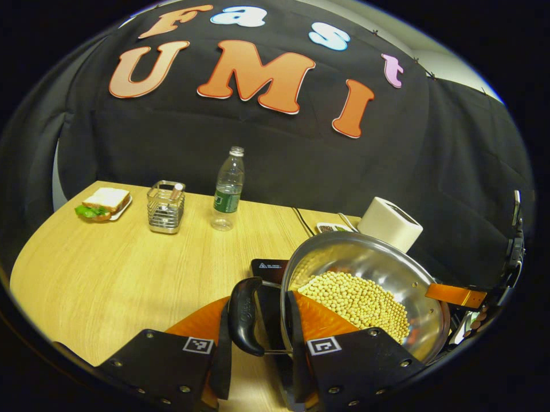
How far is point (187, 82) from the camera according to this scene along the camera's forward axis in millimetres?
444

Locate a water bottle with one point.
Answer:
(228, 188)

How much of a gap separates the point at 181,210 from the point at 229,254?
0.596 feet

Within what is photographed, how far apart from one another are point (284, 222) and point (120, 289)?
49.6 cm

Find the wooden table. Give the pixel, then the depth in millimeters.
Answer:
[122, 274], 221 millimeters

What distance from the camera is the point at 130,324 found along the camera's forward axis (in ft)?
0.478

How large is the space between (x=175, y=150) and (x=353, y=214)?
0.921 meters

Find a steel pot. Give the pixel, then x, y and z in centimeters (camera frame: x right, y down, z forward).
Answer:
(380, 266), at (18.0, 11.3, 25.8)

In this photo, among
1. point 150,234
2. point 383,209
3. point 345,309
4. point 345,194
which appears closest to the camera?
point 345,309

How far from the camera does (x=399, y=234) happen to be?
44.5cm

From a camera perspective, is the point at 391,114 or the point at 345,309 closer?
the point at 345,309

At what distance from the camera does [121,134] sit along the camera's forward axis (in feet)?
1.546

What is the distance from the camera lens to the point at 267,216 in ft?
1.958

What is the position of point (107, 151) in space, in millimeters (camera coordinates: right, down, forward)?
(-680, -267, 486)

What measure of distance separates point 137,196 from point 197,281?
1.284 feet

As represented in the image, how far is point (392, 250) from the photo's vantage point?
0.257 m

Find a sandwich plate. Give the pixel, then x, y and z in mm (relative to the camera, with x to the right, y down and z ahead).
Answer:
(105, 203), at (-409, -8, 304)

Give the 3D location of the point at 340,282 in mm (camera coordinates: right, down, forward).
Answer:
(101, 130, 241)

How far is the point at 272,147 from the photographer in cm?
65.5

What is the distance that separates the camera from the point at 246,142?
2.052ft

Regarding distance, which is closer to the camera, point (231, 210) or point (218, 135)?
point (231, 210)

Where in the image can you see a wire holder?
[167,206]

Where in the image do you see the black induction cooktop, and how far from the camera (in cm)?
(268, 266), 31.1 cm
